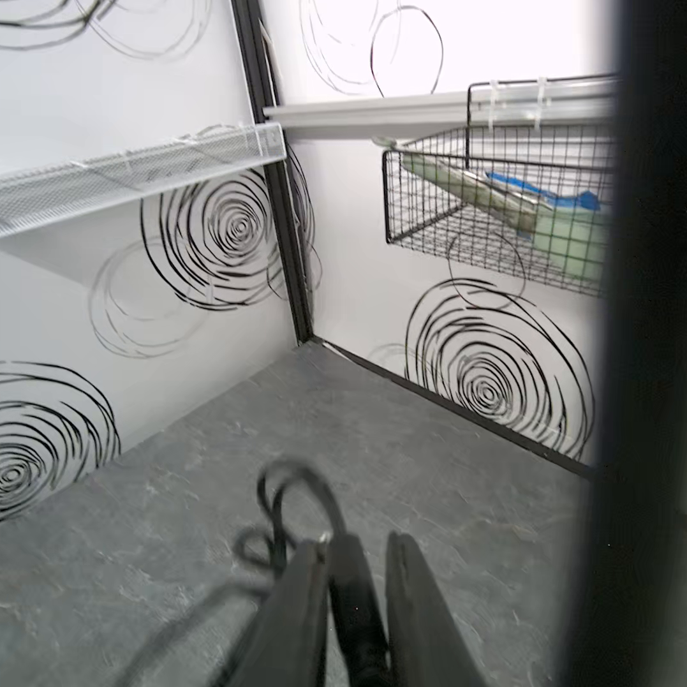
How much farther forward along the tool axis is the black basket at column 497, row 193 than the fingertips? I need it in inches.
approx. 11.3 inches

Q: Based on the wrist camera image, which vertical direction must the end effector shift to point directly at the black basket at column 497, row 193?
up

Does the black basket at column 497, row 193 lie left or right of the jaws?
right

